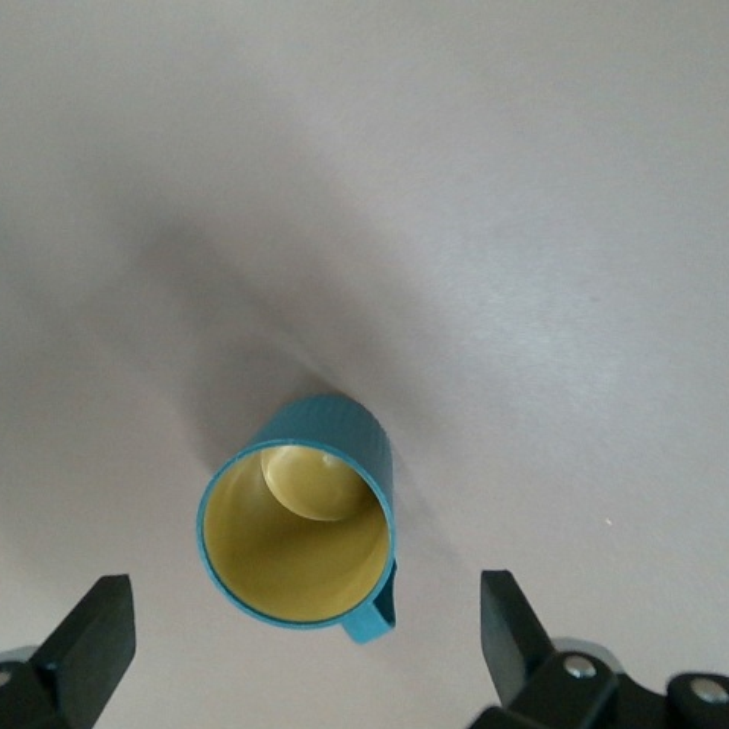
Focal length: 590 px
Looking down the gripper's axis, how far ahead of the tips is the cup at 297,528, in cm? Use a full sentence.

The axial distance from the jaws to the cup at 297,528 is 12.7cm.

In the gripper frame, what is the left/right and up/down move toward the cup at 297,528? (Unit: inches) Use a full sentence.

The sideways and vertical offset from the gripper's axis to the cup at 297,528 is 0.5in to the left and 1.4in down.

